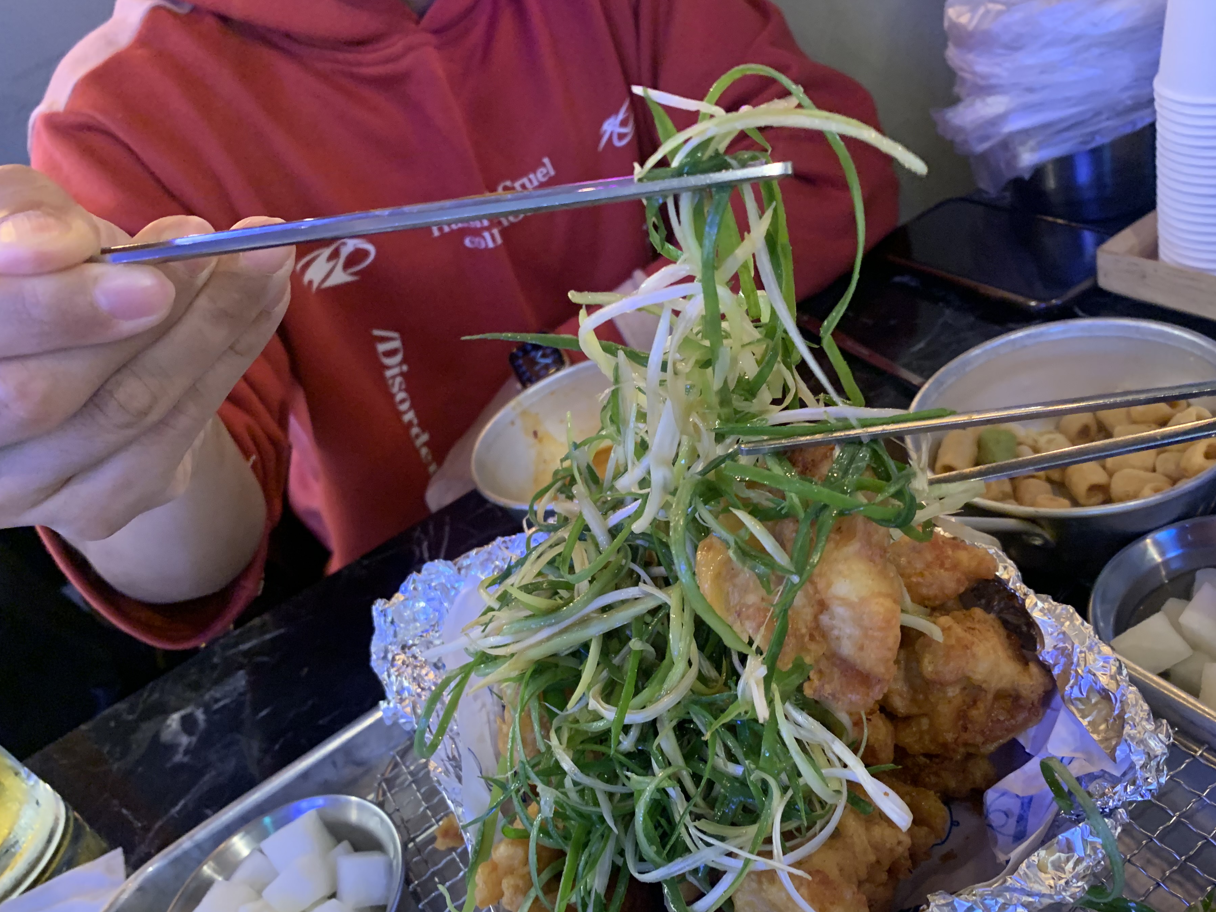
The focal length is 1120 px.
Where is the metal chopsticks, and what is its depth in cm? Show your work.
Pixel: (433, 215)
Opposite edges: (94, 259), (790, 166)
Span in pixels = √((790 - 94)² + (259 - 166)²) = 702 px
Real span ≈ 16.4 cm
Distance = focal length × real span / span in pixels = 1120 × 16.4 / 702 = 26.2 cm
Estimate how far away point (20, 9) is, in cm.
67.7
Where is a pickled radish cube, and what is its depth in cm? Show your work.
Pixel: (1152, 644)
Opposite edges: (1113, 641), (1192, 649)
Span in pixels = √((1192 - 1113)² + (649 - 641)²) = 79 px
Real span ≈ 2.9 cm
Distance = focal length × real span / span in pixels = 1120 × 2.9 / 79 = 41.1 cm
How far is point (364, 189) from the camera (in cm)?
59.1
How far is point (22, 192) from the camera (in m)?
0.30
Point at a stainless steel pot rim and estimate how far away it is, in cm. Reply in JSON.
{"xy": [1079, 332], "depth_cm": 50.4}
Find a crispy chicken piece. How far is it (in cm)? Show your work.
Pixel: (823, 611)
Opposite edges: (699, 545), (896, 652)
Span in pixels = √((896 - 699)² + (652 - 545)²) = 224 px
Real span ≈ 6.4 cm
Distance = focal length × real span / span in pixels = 1120 × 6.4 / 224 = 32.0 cm
